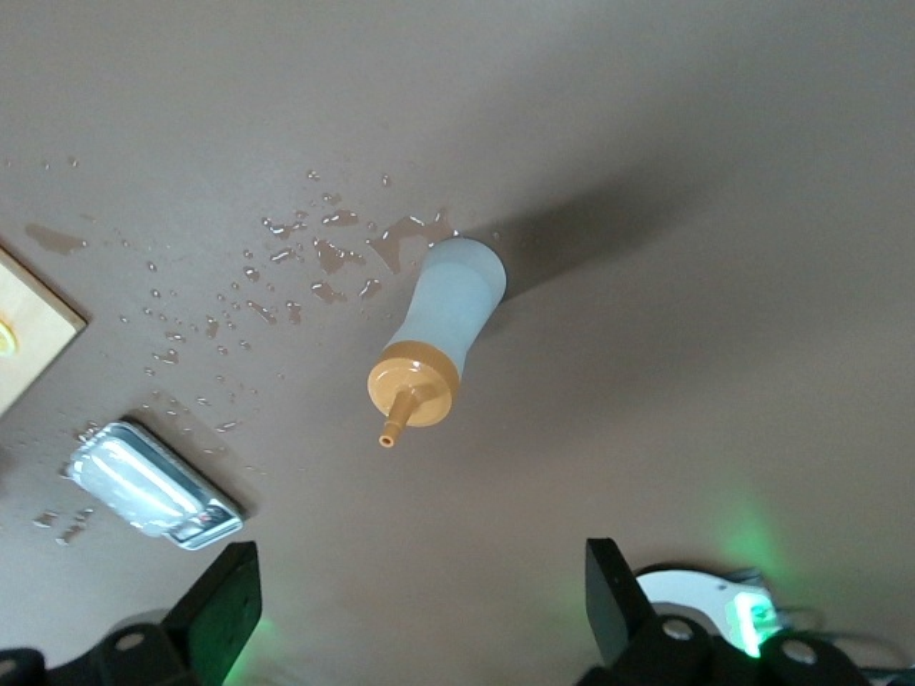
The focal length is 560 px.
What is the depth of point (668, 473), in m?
0.530
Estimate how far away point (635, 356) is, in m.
0.465
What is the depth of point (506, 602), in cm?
71.2
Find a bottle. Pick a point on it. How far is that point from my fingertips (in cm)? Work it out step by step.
Where the fingertips would meet: pixel (424, 546), depth ≈ 16.4 cm
Bottle: pixel (415, 379), depth ≈ 32.4 cm
Ahead = object depth - fingertip depth = 32.4 - 16.4 = 16.0 cm
Right of the fingertips ≈ -1.6 cm
Down from the fingertips ≈ -4.0 cm
Distance = √(ahead² + right² + down²) = √(16.0² + (-1.6)² + (-4.0)²) = 16.6 cm
